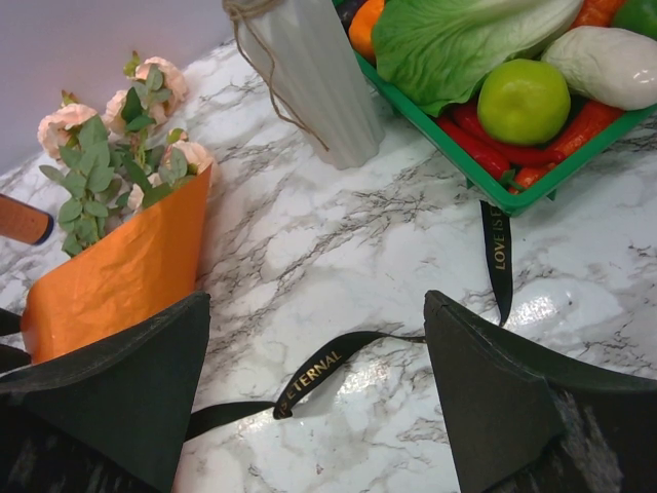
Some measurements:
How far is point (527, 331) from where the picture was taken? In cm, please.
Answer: About 34.5 centimetres.
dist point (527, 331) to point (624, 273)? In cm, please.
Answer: That's roughly 9.2 centimetres.
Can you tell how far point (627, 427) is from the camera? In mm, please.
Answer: Maybe 49 millimetres.
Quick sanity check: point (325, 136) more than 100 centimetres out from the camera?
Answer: No
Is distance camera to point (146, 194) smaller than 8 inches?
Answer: No
